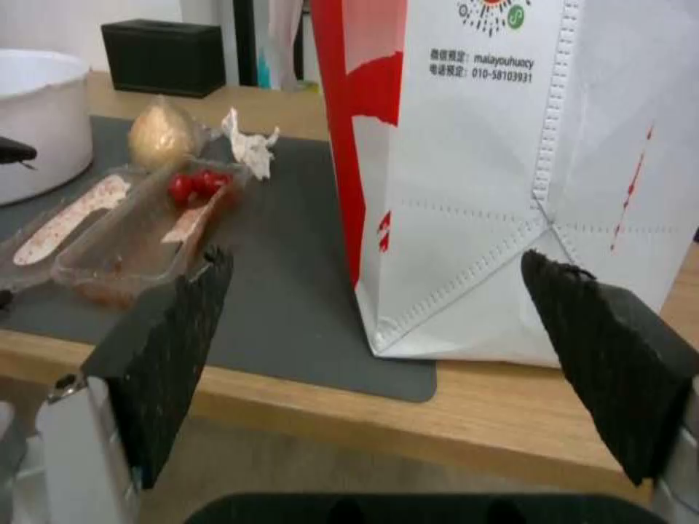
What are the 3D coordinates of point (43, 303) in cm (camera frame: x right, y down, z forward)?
(-25.4, 2.5, 29.1)

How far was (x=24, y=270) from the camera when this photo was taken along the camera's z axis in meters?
0.315

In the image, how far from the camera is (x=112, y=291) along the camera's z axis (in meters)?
0.281

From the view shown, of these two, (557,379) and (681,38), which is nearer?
(681,38)

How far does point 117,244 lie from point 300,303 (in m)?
0.185

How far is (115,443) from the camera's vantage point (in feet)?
0.222

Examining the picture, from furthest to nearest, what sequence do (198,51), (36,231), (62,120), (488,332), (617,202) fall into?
(198,51) > (62,120) > (36,231) > (488,332) > (617,202)

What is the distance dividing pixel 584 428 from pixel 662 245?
0.337ft

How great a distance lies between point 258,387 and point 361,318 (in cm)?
9.4

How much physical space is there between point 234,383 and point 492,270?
18.8cm

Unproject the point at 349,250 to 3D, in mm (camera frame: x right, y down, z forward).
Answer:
(-1, -7, 290)

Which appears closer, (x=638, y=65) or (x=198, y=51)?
(x=638, y=65)

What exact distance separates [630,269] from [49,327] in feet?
1.383

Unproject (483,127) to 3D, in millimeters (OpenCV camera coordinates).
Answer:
(77, -59, 205)

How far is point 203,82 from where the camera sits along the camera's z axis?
0.739 metres

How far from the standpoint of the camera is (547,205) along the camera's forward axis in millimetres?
215

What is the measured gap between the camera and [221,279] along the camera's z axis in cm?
11.2

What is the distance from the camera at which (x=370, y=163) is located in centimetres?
23.5

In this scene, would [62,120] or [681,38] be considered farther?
[62,120]

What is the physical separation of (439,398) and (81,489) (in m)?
0.228

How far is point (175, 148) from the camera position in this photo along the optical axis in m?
0.456

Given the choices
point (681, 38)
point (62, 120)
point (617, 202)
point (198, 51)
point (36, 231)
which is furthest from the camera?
point (198, 51)

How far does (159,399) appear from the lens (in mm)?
79
